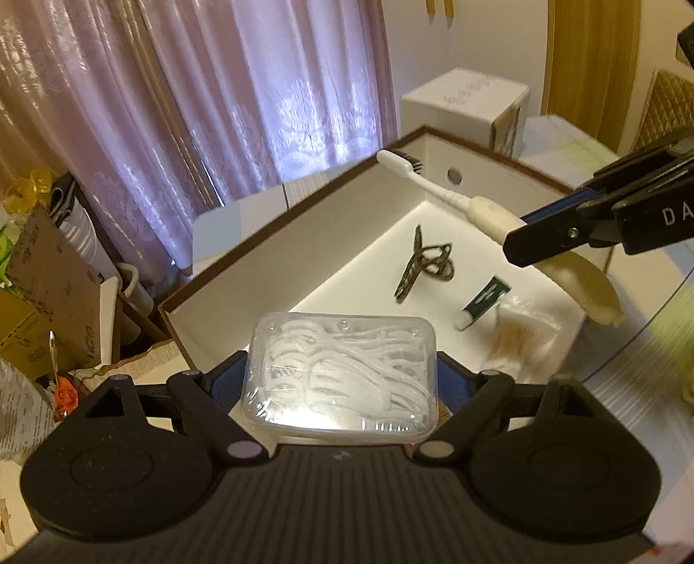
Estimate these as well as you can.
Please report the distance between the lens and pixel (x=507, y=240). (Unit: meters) About 0.151m from the camera.
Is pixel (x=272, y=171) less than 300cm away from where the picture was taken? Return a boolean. True
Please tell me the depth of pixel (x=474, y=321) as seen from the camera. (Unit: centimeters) It's roughly 31.3cm from the lens.
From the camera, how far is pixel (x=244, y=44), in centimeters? Roughly 94.0cm.
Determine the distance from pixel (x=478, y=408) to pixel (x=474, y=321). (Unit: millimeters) Looks like 257mm.
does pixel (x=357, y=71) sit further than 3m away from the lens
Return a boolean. False
